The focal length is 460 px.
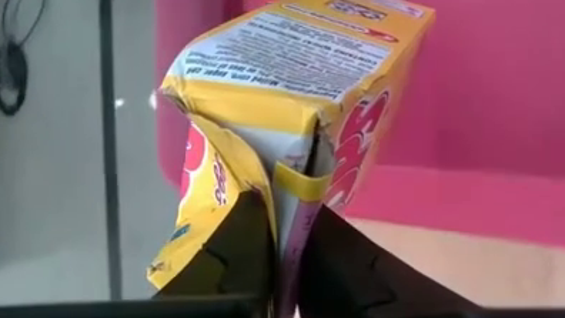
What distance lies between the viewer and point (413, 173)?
232 millimetres

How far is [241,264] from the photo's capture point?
71mm

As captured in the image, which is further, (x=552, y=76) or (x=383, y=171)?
(x=383, y=171)

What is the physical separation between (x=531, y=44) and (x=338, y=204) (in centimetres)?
13.6

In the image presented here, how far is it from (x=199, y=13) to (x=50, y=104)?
1.79 m

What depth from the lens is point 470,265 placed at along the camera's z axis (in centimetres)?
22.5

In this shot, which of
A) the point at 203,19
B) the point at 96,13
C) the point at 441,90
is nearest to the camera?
the point at 441,90

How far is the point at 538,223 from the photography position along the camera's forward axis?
20.8cm

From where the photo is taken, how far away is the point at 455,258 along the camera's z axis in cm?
22.8

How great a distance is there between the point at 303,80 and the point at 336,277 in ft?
0.12

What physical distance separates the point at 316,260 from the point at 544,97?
16.4cm

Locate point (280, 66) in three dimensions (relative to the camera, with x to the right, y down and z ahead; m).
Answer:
(-0.001, -0.019, 0.092)

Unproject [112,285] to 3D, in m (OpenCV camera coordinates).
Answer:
(-0.642, 0.477, 1.711)

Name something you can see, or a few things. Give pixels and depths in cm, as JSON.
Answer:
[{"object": "yellow carton", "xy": [273, 137], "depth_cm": 8.2}]

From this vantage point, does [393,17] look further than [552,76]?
No

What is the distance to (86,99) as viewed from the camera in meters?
1.66

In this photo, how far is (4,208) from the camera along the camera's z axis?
2.06 metres

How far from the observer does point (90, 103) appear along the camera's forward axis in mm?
1649
